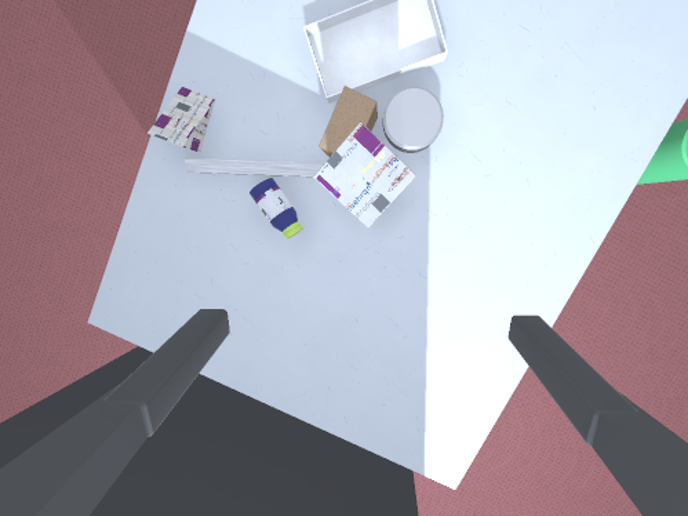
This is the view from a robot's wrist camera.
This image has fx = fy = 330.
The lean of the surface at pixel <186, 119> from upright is 61°.
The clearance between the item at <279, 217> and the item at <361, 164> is 0.071 metres.
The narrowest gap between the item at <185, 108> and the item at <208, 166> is 0.010 metres.
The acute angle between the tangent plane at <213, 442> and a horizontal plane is 90°.
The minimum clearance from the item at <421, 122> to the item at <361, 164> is 0.035 metres.
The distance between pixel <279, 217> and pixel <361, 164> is 0.212 metres.
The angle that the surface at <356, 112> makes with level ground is 0°.
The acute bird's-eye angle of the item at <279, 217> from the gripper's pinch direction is 55°.
